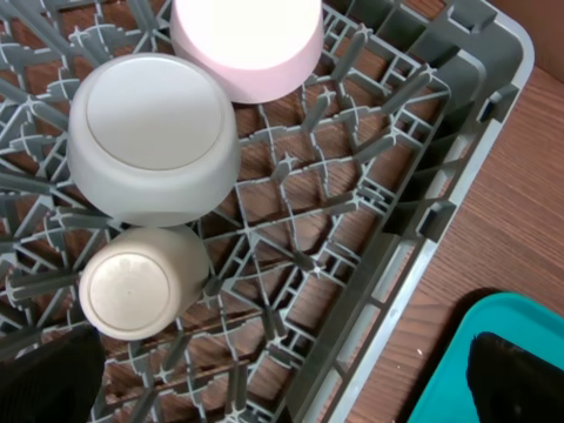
how far away is the spot at (264,121) from the grey plastic dishwasher rack at (445,153)
(Unit: m)
About 0.152 meters.
Estimate depth: the spot at (461,313). (Unit: m)
About 0.357 meters.
Next, the distance between the spot at (79,375) and the spot at (320,20). (Unit: m)
About 0.260 meters.
Guess how far the grey plastic dishwasher rack at (445,153) is from the lens. (Unit: m)
About 0.305 meters.
Which is the far one, the spot at (79,375) or the spot at (281,374)?
The spot at (281,374).
For this image, is the spot at (320,20) less than 0.5 meters away from the camera?
Yes.
Please determine how far apart the spot at (461,313) and the spot at (535,326) are. (Unit: m)
About 0.076 meters.
